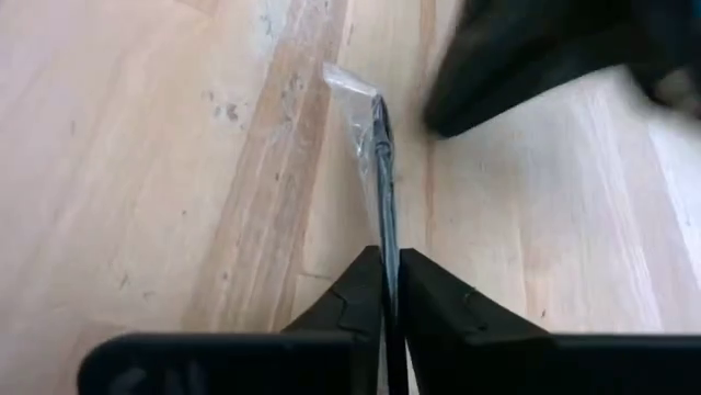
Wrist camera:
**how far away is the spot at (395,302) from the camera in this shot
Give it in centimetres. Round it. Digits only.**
9

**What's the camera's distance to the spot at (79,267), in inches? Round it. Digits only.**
3

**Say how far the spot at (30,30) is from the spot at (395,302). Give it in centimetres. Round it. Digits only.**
11

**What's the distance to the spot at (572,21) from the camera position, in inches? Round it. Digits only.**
4

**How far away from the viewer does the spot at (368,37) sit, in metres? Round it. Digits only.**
0.13

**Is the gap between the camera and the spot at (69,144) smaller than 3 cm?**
No.

